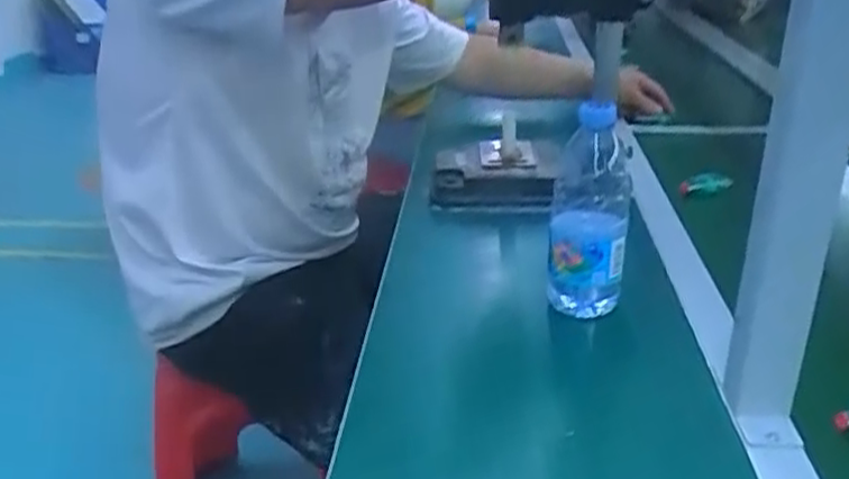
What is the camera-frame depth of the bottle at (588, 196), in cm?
73.8
